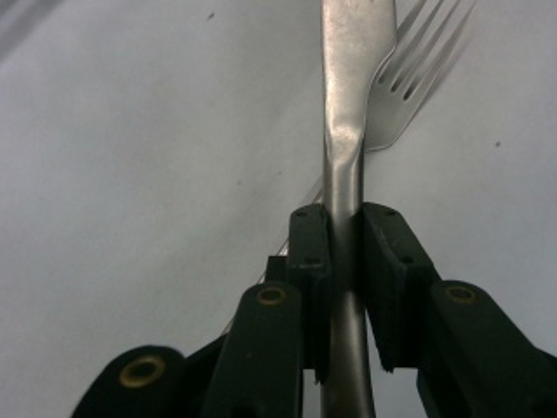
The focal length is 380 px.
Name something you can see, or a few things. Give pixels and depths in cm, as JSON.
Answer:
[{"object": "knife handle", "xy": [343, 183], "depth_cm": 9.5}]

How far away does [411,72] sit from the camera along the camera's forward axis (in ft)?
0.487

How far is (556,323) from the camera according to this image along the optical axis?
5.22 inches

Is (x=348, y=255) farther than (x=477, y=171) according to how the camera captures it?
No

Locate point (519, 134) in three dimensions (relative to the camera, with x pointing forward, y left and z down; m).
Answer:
(0.145, -0.098, -0.030)

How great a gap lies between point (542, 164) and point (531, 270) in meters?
0.044

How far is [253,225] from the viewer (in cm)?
13.6

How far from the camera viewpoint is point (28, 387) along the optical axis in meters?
0.125

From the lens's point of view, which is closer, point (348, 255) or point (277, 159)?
point (348, 255)

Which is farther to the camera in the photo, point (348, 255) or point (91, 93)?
point (91, 93)

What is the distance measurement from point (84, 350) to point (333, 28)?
124mm

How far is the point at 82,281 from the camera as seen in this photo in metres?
0.132

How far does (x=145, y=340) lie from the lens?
5.06 inches

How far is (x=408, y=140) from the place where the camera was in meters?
0.143

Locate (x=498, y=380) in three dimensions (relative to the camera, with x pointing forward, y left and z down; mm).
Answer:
(42, -26, 20)

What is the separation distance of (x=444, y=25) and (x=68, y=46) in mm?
148

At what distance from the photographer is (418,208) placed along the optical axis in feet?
0.456

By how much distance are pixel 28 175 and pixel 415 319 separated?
0.136 meters
